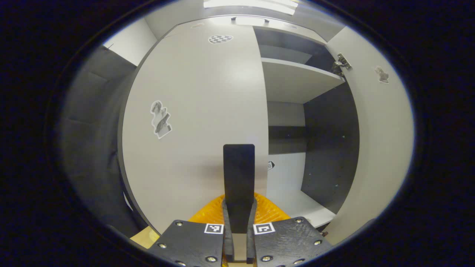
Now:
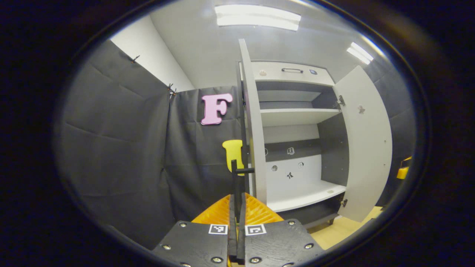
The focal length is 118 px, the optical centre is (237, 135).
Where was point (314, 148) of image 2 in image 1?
[296, 142]
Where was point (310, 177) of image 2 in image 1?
[284, 185]
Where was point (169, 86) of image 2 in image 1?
[135, 64]
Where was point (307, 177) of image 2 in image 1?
[280, 185]
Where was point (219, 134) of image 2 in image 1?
hidden
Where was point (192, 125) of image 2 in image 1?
hidden
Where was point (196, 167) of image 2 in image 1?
hidden
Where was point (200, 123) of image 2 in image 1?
hidden
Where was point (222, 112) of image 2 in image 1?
hidden
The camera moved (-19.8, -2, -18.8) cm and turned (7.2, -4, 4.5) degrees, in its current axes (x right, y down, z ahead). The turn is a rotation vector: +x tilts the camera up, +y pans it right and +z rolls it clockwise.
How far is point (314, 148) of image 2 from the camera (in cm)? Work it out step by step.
In image 1: (296, 142)
Lens distortion: too large to triangulate
Estimated depth: about 60.5 cm
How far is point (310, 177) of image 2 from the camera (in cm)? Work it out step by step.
In image 1: (284, 185)
Lens distortion: too large to triangulate
Estimated depth: about 58.4 cm
